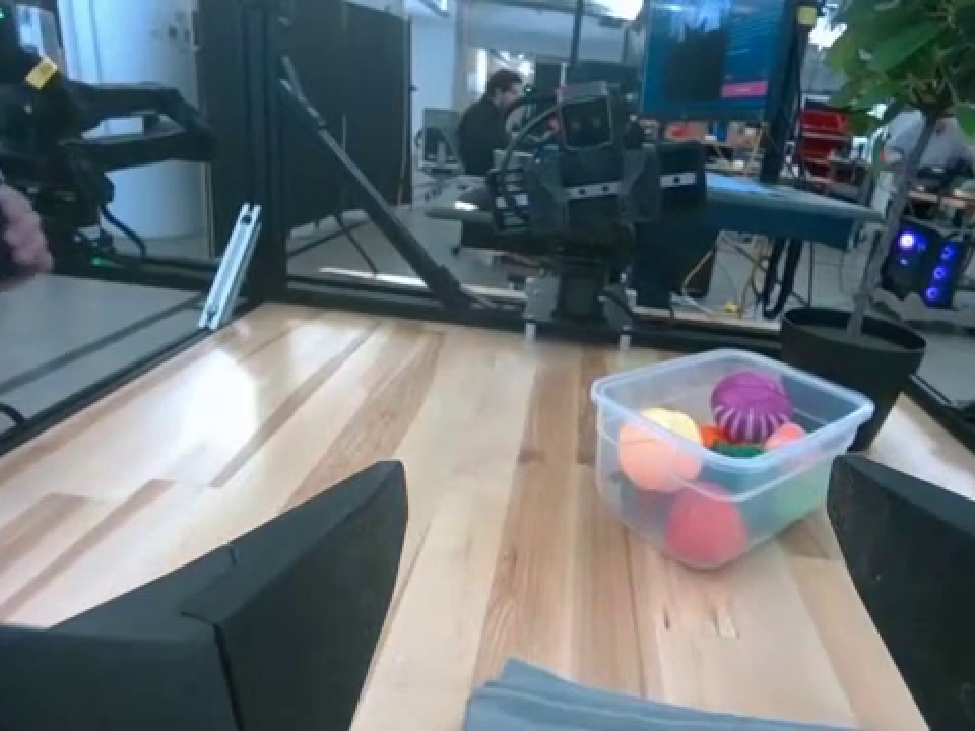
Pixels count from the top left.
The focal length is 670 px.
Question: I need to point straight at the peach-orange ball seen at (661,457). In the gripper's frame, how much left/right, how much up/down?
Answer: Right: 0.047 m, down: 0.120 m.

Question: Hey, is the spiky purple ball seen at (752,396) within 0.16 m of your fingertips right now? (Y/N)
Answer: N.

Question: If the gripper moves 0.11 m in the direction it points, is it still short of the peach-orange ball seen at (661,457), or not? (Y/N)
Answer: Y.

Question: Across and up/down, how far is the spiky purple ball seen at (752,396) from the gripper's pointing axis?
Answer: Right: 0.124 m, down: 0.123 m.

